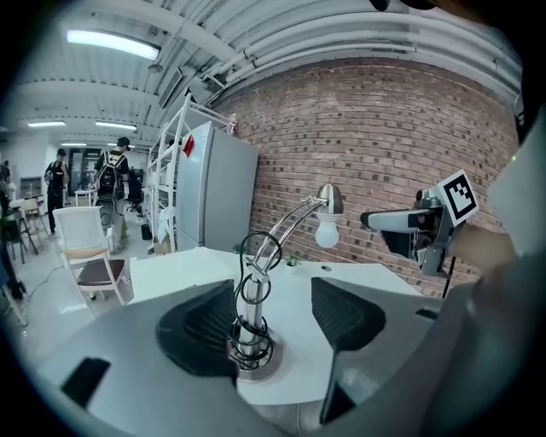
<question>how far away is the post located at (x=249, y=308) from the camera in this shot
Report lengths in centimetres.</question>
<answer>Estimated at 16.9 centimetres.</answer>
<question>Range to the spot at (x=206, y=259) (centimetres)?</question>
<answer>Around 49.6 centimetres.</answer>
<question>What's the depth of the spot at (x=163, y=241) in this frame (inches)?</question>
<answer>Maybe 50.8 inches.</answer>
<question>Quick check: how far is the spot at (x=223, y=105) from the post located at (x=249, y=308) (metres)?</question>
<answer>The distance is about 2.437 metres.</answer>
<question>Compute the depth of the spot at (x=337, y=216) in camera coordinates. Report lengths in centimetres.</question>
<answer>Looks like 23.8 centimetres.</answer>
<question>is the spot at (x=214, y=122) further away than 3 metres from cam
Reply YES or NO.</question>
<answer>NO</answer>
